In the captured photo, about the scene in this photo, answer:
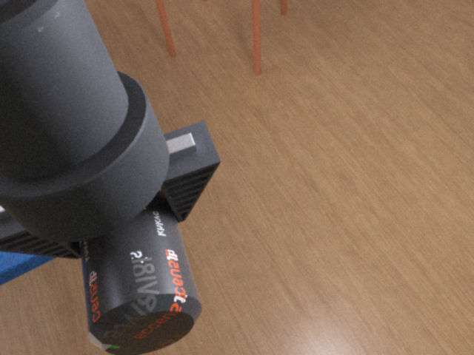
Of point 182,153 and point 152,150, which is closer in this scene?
point 152,150

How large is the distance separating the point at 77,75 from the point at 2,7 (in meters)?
0.03

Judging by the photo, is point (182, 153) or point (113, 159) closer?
point (113, 159)

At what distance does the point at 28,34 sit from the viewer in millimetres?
134

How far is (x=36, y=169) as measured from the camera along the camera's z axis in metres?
0.17

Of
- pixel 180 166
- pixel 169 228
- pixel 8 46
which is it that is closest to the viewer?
pixel 8 46

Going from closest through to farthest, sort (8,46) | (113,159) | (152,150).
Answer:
(8,46) → (113,159) → (152,150)

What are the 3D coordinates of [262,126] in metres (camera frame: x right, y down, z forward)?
(0.095, -0.189, 1.587)

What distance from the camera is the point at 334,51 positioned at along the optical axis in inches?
69.37

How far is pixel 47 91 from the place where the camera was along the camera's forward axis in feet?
0.49

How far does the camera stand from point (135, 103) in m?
0.20

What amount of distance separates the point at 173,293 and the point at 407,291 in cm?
119.3

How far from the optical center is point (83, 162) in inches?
7.03

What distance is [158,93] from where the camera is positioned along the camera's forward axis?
1.71 meters

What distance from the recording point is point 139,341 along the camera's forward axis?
0.744ft

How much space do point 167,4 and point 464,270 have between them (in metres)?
1.65

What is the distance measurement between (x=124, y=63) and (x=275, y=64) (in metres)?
0.64

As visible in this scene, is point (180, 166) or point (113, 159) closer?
point (113, 159)

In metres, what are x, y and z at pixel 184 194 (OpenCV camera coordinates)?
(-0.029, 0.009, 0.239)

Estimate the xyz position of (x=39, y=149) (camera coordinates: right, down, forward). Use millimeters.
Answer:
(-75, -11, 162)

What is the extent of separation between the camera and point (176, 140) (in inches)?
9.05

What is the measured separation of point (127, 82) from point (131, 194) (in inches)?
2.25

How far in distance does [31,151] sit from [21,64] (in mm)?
37
